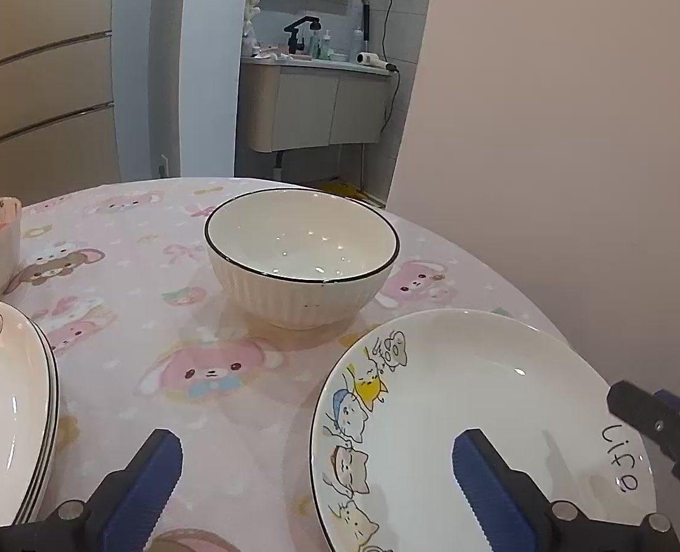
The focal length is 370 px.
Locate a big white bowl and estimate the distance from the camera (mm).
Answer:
[302, 257], 266 mm

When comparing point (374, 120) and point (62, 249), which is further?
point (374, 120)

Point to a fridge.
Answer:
(35,59)

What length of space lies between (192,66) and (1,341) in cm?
129.3

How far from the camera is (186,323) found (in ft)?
0.74

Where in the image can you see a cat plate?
[422, 456]

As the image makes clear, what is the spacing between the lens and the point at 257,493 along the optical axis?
0.475 ft

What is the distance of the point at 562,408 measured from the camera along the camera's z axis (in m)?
0.19

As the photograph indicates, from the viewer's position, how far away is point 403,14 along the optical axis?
1654mm

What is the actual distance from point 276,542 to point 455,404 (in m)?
0.12

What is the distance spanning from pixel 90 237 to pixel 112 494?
30.8 centimetres

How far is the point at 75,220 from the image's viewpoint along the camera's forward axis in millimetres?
318

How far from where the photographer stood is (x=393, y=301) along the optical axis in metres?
0.28

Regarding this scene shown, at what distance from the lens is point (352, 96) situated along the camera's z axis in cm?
163.6

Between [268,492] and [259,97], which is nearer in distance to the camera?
[268,492]

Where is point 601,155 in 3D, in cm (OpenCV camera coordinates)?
(28.5, -14.3, 32.1)

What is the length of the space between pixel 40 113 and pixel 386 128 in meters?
1.72

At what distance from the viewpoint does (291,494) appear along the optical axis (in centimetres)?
14.8

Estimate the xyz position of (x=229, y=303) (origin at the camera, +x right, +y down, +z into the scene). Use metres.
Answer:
(-0.076, 0.018, 0.248)

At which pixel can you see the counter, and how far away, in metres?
[220, 405], 0.180 metres
